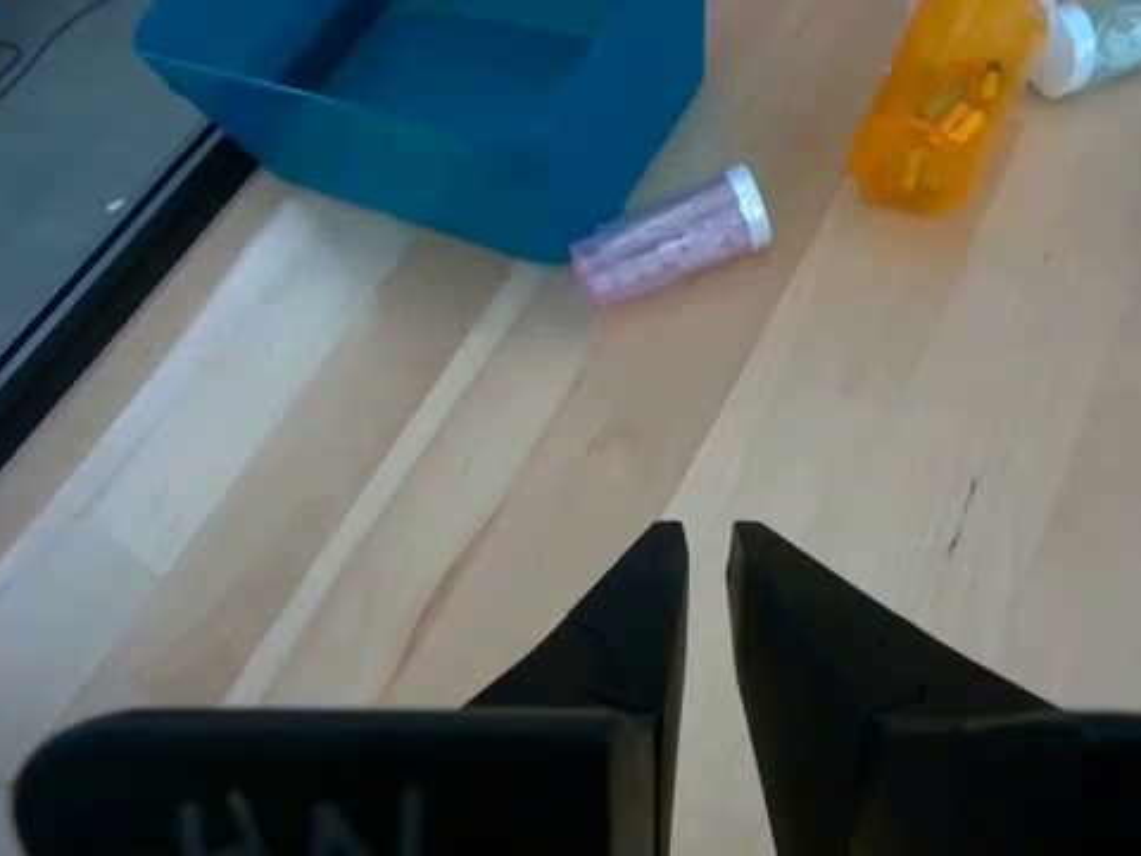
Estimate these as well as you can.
A grasp on the purple vial @ (671, 231) requires a jaw opening of about 23 millimetres.
The orange bottle @ (949, 108) has a depth from the camera of 234 millimetres.
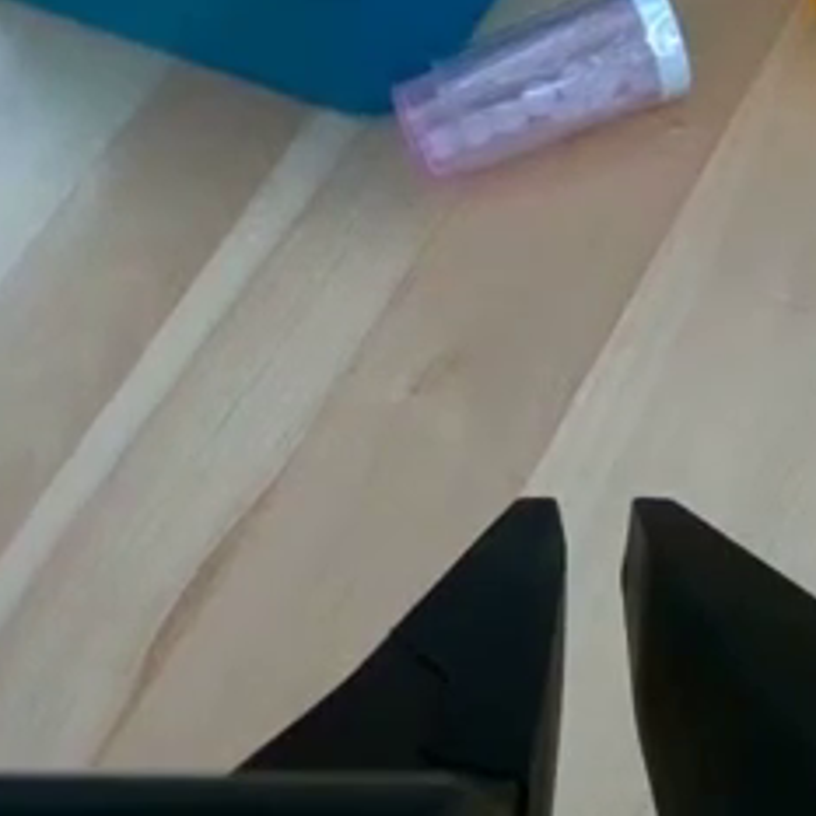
The purple vial @ (548, 75) has a depth from the camera of 244 millimetres.
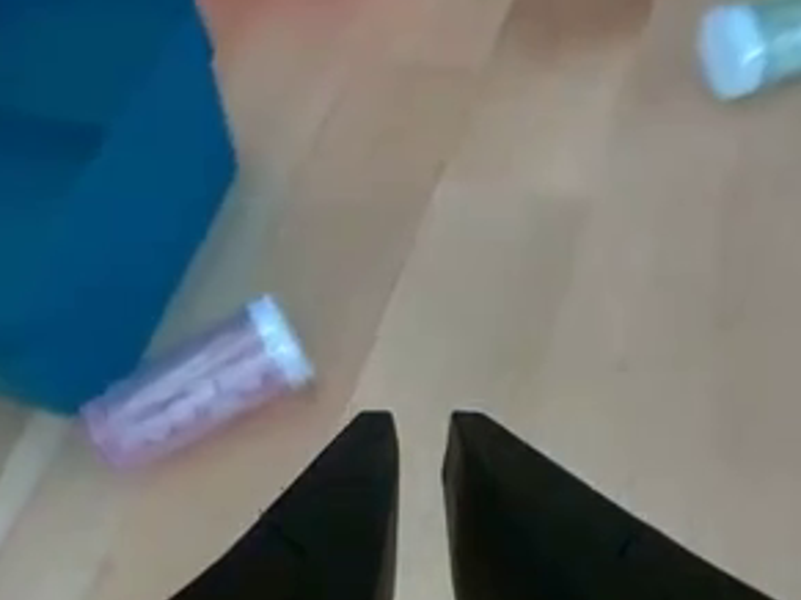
The purple vial @ (196, 383) has a depth from the camera of 241 millimetres.
